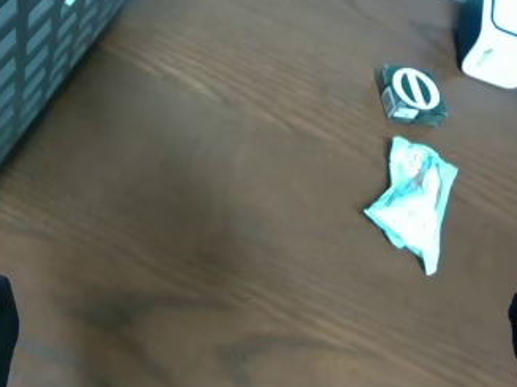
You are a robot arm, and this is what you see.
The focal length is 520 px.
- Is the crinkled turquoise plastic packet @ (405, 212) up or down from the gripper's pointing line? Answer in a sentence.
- Move the gripper down.
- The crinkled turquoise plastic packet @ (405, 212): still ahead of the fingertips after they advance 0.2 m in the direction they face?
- Yep.
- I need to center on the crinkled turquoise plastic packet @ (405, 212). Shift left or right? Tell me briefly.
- Easy: right.
